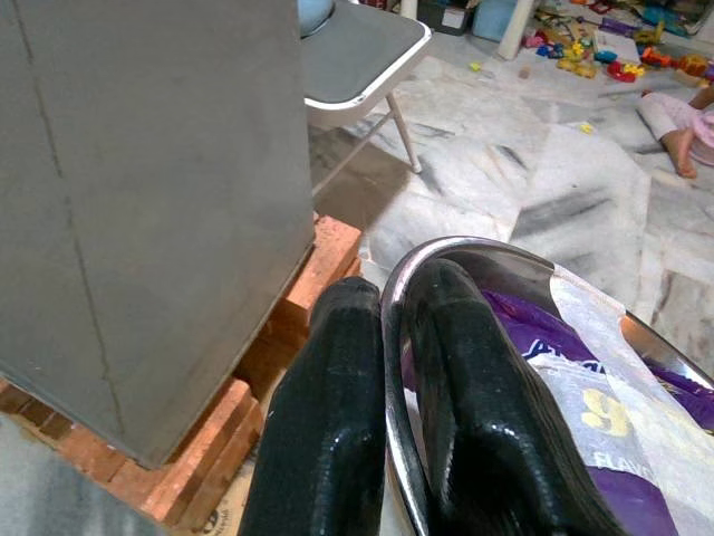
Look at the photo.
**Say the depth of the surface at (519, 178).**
I'd say 49.4 inches.

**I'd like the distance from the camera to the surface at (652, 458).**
It's 4.6 inches away.

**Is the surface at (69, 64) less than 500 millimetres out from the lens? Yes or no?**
yes

